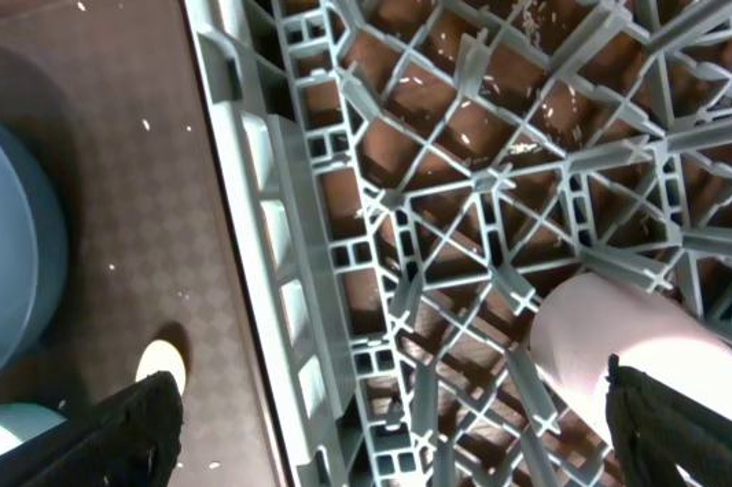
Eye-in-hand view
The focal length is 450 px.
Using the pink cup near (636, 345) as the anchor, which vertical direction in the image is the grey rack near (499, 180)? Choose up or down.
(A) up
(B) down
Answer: A
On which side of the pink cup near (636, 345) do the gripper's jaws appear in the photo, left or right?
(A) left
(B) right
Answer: A
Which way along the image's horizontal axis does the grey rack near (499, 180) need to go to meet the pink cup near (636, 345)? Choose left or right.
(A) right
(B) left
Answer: A
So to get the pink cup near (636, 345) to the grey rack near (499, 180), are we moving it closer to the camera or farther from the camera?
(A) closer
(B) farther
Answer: B
